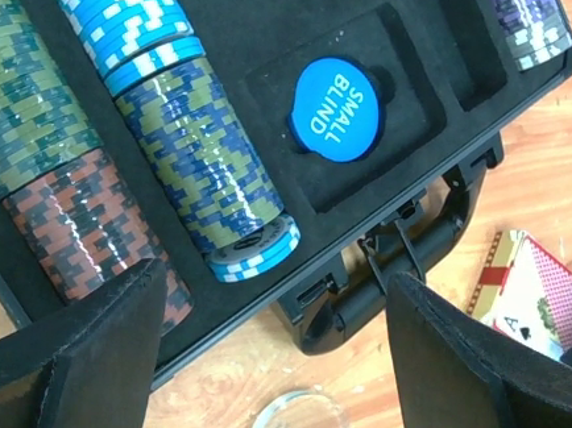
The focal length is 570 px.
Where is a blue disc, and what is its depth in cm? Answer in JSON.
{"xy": [338, 109], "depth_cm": 27.1}
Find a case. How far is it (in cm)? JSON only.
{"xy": [236, 20], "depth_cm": 23.1}
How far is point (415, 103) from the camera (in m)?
0.29
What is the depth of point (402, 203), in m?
0.26
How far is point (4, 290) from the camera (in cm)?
18.8
